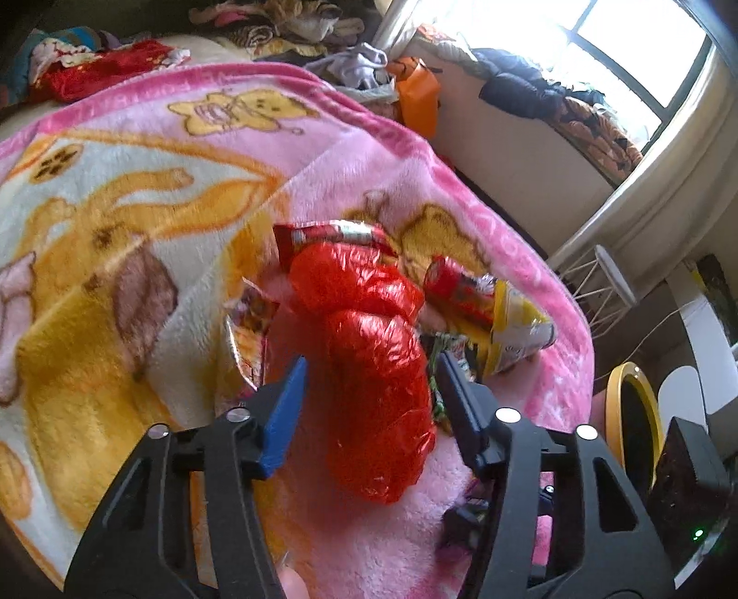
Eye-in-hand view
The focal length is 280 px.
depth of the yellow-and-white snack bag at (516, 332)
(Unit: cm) around 19.4 centimeters
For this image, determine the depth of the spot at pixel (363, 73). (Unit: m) around 1.002 meters
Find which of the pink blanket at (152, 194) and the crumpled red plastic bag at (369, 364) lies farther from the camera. the pink blanket
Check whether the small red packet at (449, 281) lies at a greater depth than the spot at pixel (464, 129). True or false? false
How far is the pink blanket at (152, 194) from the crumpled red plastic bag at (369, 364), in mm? around 223 millimeters
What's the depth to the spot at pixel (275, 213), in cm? around 17.9 centimeters
